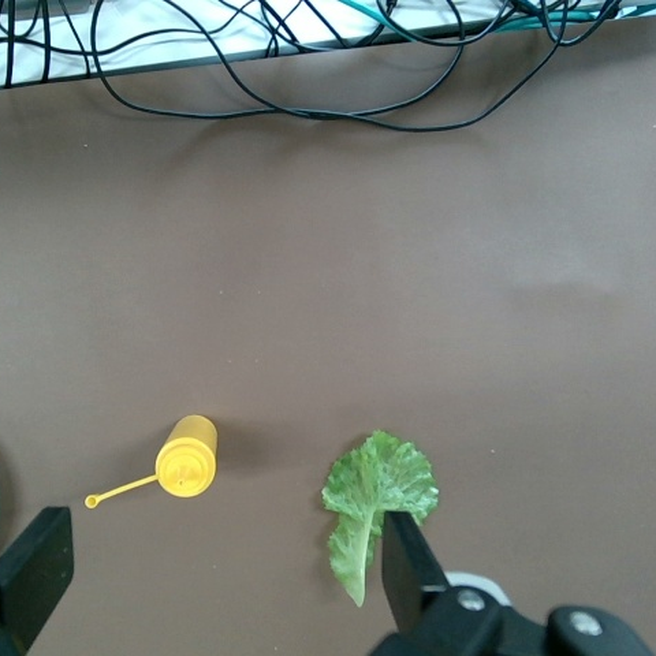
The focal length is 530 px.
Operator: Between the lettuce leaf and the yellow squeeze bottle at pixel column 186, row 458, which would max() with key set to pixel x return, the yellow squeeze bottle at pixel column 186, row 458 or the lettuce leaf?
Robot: The lettuce leaf
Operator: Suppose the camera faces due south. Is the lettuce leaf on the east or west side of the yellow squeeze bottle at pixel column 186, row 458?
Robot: West
